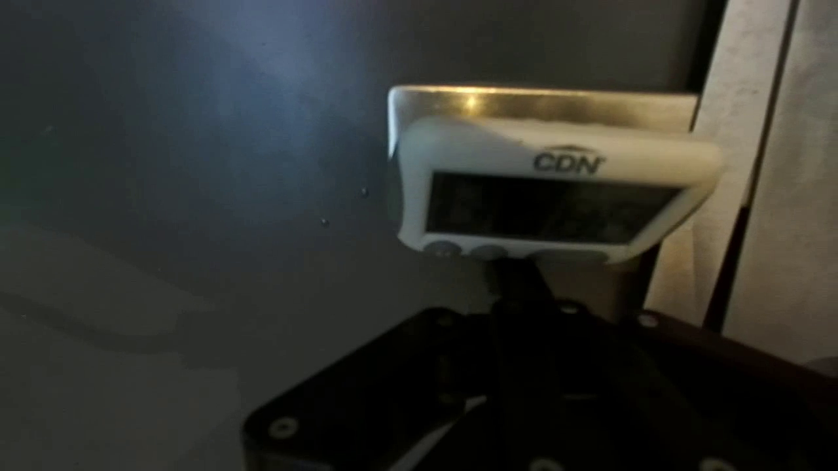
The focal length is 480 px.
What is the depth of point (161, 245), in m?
0.18
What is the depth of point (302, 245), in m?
0.17
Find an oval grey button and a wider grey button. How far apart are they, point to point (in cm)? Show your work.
Oval grey button: pixel (487, 252), depth ≈ 13.6 cm
Wider grey button: pixel (592, 257), depth ≈ 13.6 cm
Offset in the image plane ≈ 3.0 cm
Depth offset = 13.6 - 13.6 = 0.0 cm
Total distance = √(offset in the image plane² + depth offset²) = √(3.0² + 0.0²) = 3.0 cm
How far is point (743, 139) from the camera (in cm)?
14.3
